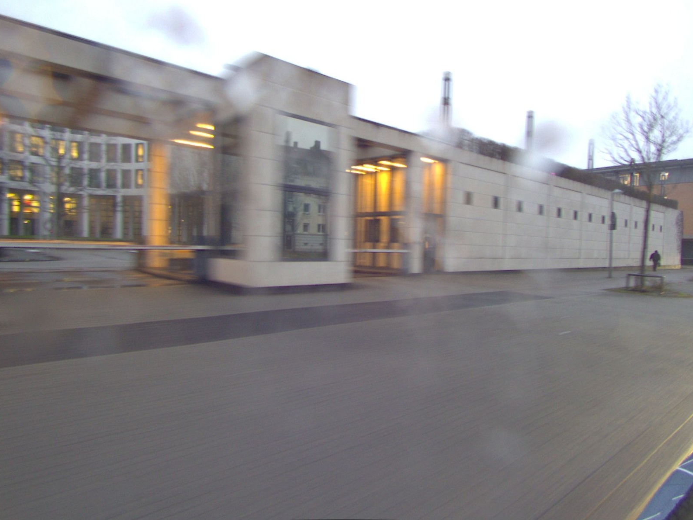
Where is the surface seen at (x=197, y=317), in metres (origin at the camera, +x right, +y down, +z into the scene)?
(-2.49, 0.93, 7.18)

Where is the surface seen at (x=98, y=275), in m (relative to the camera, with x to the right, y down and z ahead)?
(-8.07, 0.50, 14.01)

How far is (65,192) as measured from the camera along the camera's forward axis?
200ft

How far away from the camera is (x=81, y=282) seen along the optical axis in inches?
454

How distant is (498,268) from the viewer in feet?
71.1

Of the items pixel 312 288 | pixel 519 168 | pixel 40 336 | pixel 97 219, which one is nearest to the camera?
pixel 40 336

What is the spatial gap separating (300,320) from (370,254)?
457 inches

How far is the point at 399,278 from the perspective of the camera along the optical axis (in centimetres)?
1559

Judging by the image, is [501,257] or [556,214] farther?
[556,214]

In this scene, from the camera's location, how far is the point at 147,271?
14992 millimetres

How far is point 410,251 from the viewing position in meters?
17.5

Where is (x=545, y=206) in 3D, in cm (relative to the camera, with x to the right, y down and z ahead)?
(1141, -299, 2468)

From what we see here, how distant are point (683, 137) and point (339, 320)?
14.2 meters

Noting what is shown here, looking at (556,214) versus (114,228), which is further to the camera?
(114,228)

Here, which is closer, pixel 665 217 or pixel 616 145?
pixel 616 145

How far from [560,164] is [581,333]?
2216cm

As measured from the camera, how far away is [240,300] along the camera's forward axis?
912 centimetres

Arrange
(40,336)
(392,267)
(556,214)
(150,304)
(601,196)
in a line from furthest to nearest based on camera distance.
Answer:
1. (601,196)
2. (556,214)
3. (392,267)
4. (150,304)
5. (40,336)

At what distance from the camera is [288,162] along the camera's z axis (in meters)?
10.7

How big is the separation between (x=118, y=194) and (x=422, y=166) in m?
57.7

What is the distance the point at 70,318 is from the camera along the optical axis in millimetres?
6737

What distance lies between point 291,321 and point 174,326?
1.82 m

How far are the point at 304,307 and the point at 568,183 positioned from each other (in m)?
23.7
